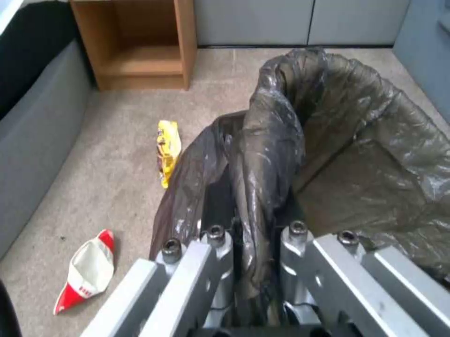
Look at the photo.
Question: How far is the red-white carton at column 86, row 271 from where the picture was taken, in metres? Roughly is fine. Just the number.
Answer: 0.55

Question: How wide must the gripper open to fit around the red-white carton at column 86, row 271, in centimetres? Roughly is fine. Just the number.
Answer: 10

